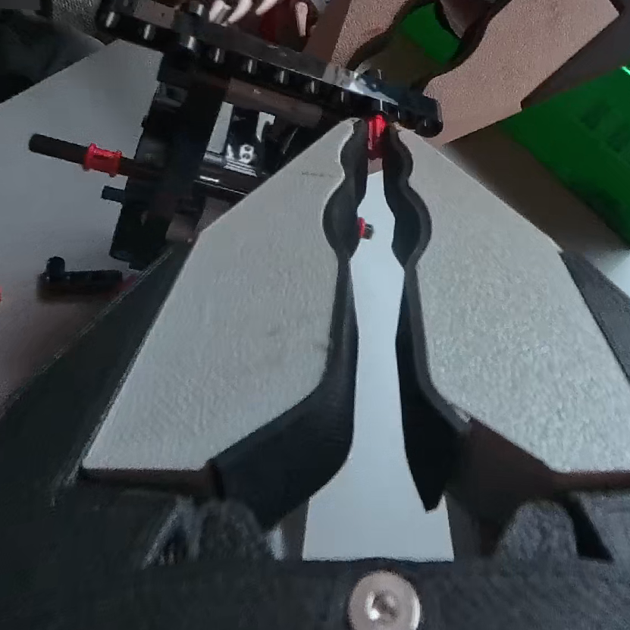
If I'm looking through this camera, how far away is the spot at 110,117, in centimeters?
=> The spot at 110,117 sits about 34.0cm away.
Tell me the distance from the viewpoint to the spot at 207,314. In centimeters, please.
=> Roughly 8.7cm.
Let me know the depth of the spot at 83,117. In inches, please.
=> Estimated at 13.1in.
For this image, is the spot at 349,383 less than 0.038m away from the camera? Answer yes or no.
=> No.
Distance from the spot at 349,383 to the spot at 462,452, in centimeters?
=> About 1.9cm apart.
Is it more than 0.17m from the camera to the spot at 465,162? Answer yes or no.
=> Yes.
